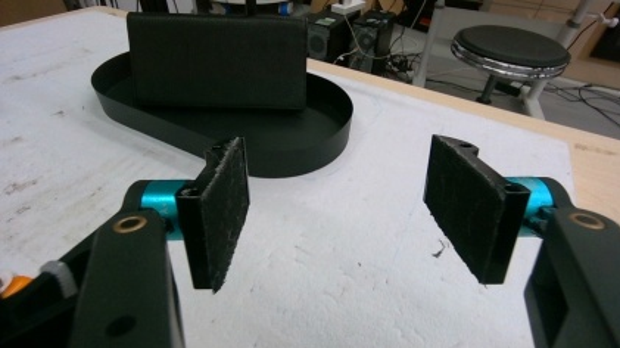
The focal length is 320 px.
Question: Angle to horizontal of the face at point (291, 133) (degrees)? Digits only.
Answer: 1

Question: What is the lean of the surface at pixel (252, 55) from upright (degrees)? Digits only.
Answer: 27

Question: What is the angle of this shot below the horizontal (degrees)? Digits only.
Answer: 41

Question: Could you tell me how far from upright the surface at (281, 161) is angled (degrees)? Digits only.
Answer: 0

